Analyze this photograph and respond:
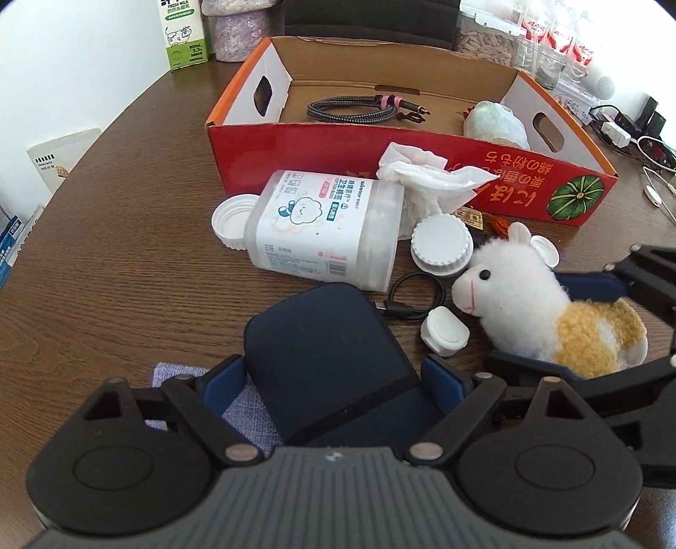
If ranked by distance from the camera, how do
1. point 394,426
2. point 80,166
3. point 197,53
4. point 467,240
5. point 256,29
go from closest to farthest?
1. point 394,426
2. point 467,240
3. point 80,166
4. point 256,29
5. point 197,53

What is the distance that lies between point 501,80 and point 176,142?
41.1cm

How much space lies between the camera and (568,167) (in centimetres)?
18.0

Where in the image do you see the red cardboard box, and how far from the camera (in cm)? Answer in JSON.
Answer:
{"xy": [310, 151], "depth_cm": 18.5}

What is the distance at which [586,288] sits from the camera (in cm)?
13.9

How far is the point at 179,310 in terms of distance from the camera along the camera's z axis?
0.182 m

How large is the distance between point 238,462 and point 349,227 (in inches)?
5.04

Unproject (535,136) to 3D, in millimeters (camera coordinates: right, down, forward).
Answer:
(237, -174, 288)

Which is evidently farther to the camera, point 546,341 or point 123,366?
point 123,366

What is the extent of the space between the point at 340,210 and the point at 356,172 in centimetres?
4.7

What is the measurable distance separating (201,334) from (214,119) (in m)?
0.134

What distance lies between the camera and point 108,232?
0.708ft

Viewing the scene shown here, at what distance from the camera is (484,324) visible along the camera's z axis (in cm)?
16.4

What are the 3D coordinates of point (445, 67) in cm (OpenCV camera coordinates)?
(13.9, -27.3, 31.3)

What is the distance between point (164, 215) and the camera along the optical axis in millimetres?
224

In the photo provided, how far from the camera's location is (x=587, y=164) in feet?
0.701

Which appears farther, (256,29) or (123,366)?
(256,29)

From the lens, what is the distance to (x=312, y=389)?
0.132 metres

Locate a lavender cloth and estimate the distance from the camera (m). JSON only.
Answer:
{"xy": [250, 415], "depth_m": 0.147}

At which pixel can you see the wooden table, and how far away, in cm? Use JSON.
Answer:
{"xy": [126, 253], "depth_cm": 20.4}
